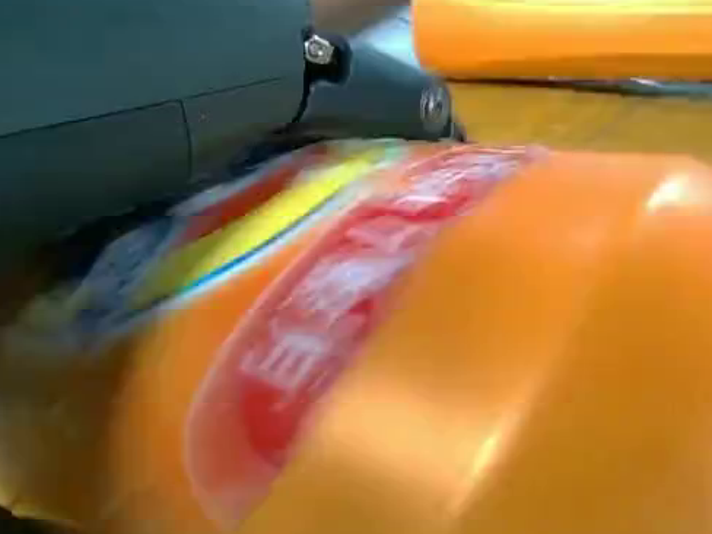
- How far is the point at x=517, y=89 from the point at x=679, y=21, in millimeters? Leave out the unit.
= 100
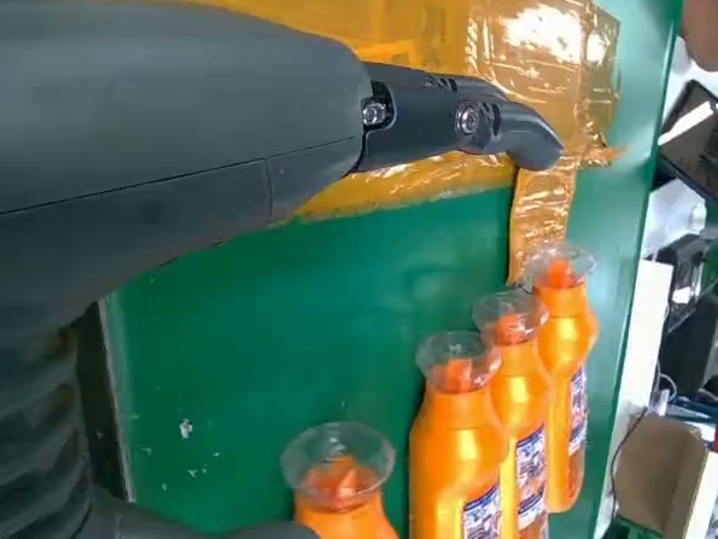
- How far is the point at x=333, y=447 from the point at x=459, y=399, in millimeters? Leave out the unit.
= 107
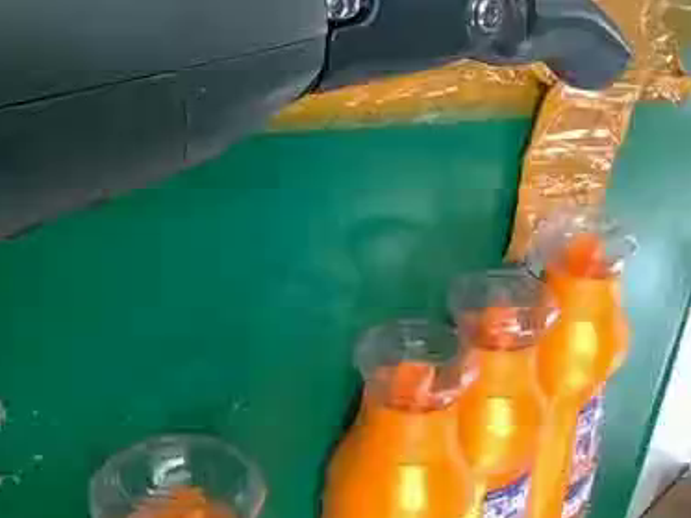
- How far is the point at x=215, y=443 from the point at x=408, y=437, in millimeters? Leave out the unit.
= 102
